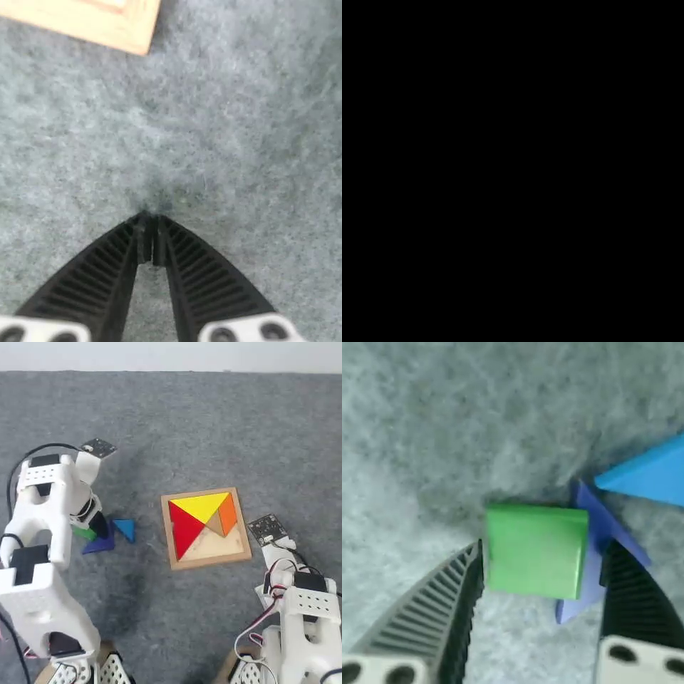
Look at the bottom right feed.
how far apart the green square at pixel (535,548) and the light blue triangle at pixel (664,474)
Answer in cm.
About 5.1 cm
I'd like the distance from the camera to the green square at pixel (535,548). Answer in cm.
About 11.7 cm
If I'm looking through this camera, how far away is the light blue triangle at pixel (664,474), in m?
About 0.108 m
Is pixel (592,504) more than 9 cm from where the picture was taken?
Yes
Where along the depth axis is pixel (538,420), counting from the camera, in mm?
About 103 mm
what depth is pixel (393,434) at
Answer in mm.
About 104 mm
